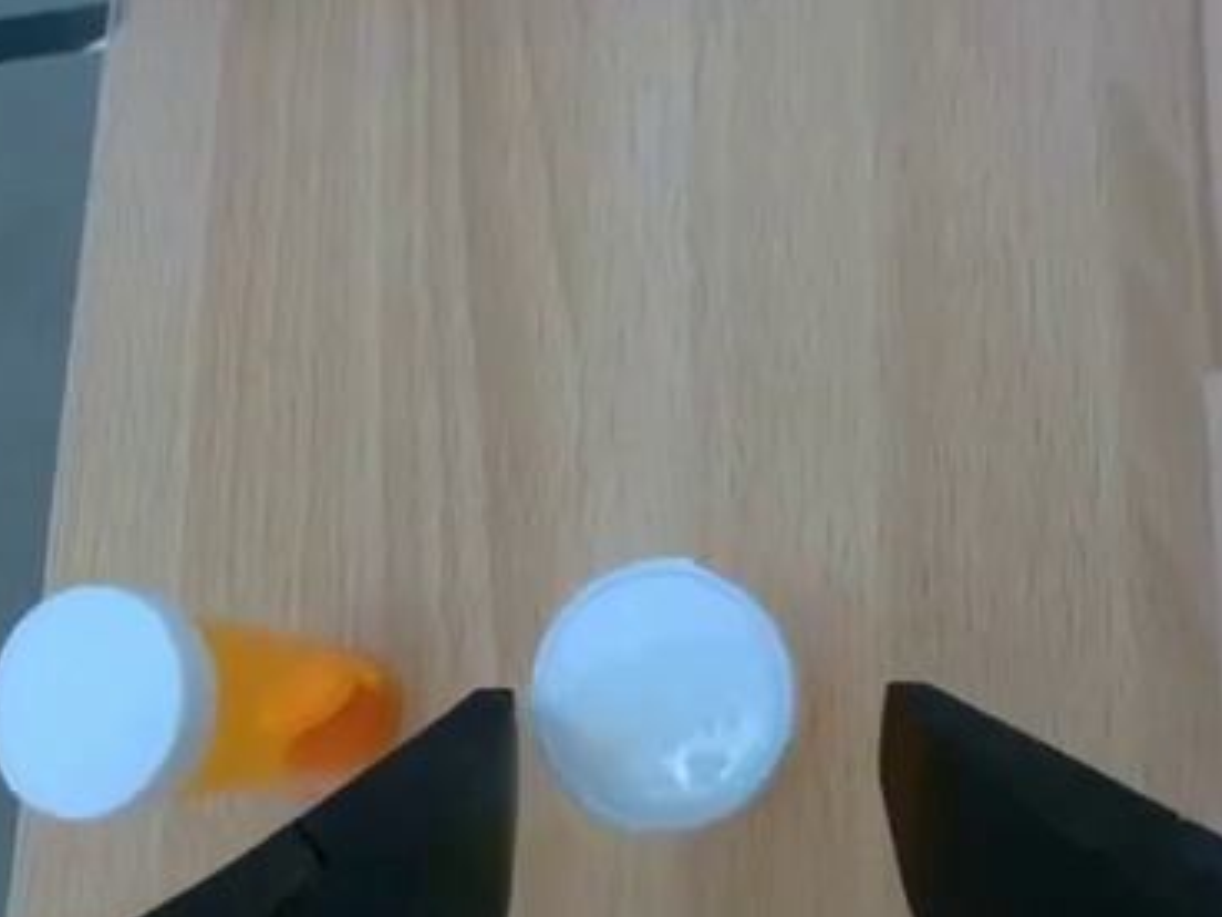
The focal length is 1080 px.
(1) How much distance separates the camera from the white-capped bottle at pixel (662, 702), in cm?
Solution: about 10.3 cm
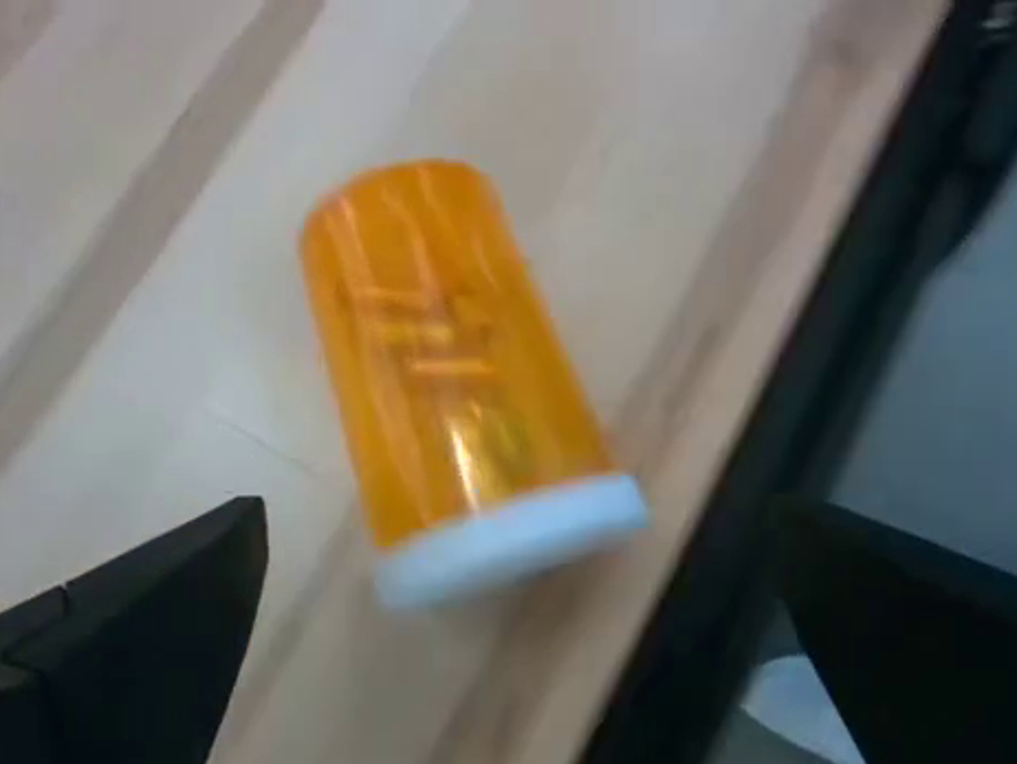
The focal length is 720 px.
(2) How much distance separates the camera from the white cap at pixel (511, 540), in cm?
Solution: about 9.8 cm
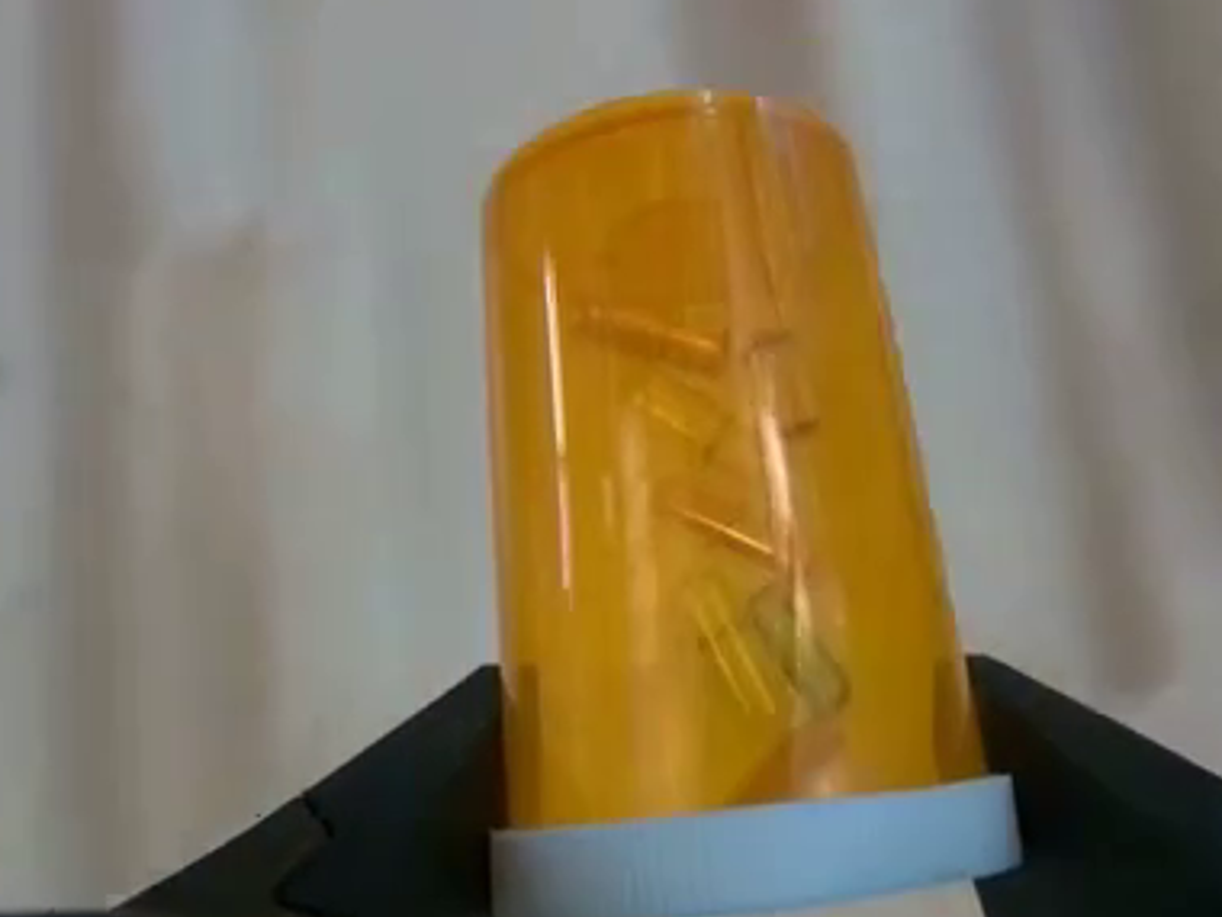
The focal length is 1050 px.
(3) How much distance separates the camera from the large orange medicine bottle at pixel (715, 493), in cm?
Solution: about 8.4 cm
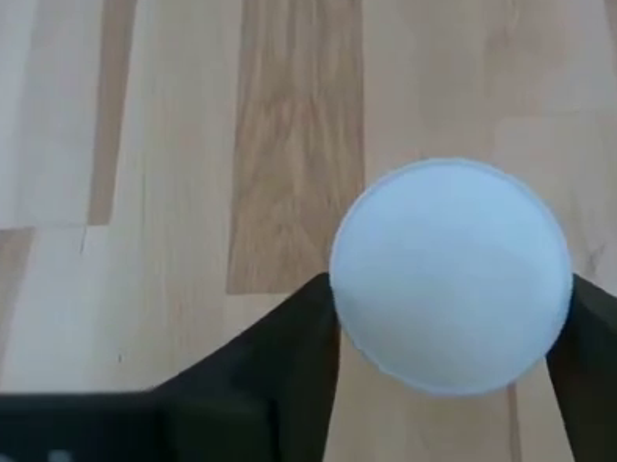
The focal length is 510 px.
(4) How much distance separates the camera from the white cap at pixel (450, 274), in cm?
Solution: about 9.3 cm
